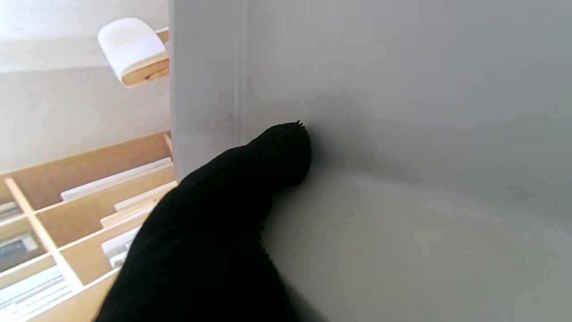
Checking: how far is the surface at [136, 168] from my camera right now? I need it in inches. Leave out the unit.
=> 8.7
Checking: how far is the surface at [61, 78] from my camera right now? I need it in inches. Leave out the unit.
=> 7.1
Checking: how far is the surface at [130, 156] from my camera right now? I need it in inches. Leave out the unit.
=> 8.5
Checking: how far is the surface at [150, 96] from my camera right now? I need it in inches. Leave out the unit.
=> 8.7
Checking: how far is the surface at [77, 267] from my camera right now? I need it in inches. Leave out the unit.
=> 7.9
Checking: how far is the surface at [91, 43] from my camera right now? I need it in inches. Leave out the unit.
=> 7.4
